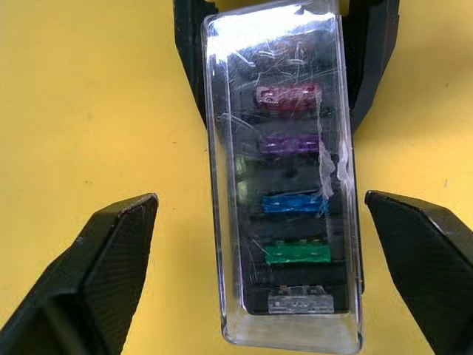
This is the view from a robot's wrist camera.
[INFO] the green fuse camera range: 9.8 centimetres
